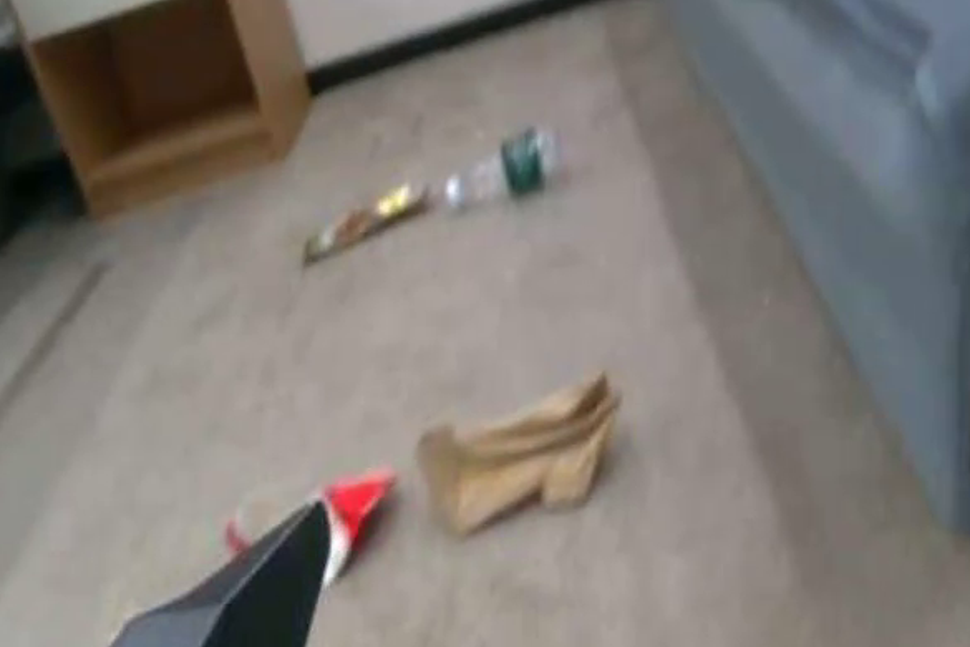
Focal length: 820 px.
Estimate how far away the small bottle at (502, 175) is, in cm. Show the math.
True size ≈ 17.8 cm
Opposite edges: (447, 203), (558, 147)
Apparent size = √((558 - 447)² + (203 - 147)²) = 124 px
Distance = focal length × true size / apparent size = 820 × 17.8 / 124 = 117.7 cm
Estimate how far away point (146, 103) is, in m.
1.739
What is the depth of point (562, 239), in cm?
110.1
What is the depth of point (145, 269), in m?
1.351
